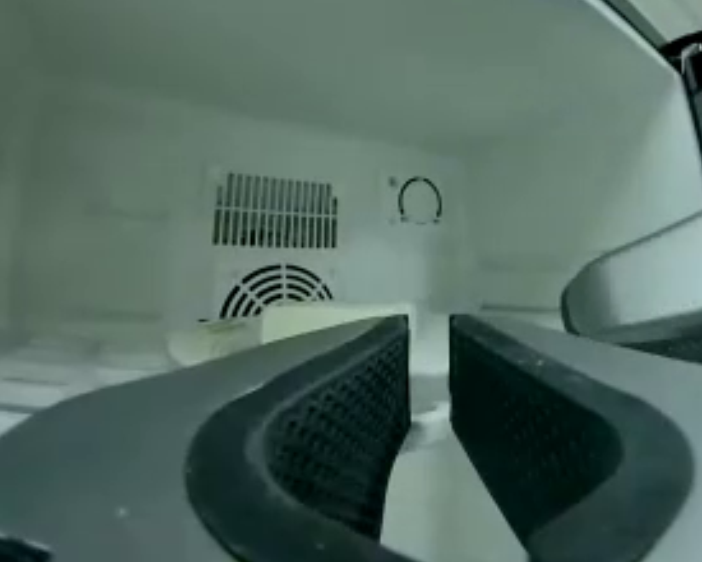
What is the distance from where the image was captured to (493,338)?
0.10 meters

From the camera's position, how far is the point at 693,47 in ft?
0.56

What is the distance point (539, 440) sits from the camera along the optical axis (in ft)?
0.27

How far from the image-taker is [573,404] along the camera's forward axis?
7.0 centimetres

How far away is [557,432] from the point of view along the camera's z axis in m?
0.08

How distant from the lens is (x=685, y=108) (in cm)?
18.5

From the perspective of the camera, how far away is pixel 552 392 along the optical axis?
75 mm

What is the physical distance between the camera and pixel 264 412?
78 mm

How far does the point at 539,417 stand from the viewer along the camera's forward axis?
8.1 cm
